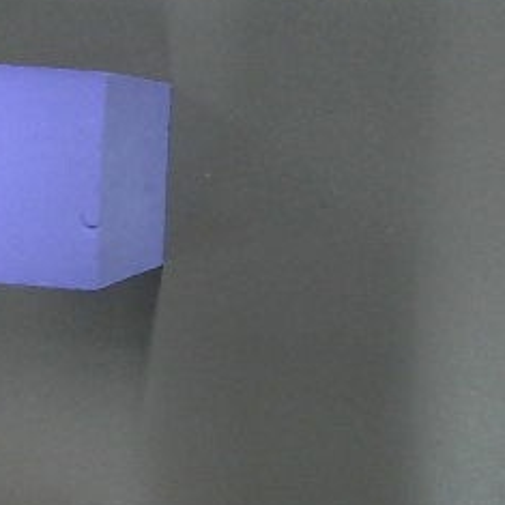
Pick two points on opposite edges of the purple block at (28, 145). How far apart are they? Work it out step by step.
Actual span ≈ 5.9 cm
Edge pixels: (21, 285), (33, 68)
Span in the image = √((33 - 21)² + (285 - 68)²) = 217 px
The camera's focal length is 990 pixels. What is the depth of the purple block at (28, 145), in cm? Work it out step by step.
Depth = focal length · actual span / span in the image = 990 · 5.9 / 217 = 26.9 cm
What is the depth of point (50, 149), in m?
0.268
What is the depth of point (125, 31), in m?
0.329
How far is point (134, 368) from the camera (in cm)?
33.4
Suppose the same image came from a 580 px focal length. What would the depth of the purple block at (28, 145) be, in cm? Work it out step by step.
Depth = focal length · actual span / span in the image = 580 · 5.9 / 217 = 15.8 cm
